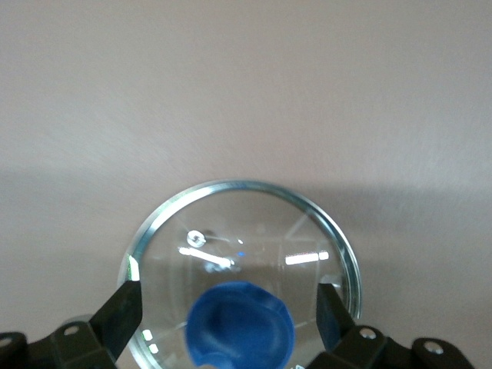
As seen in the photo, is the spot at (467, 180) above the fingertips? Yes.
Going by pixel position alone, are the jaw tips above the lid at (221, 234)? No.
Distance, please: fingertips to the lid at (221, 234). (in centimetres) 6 cm.
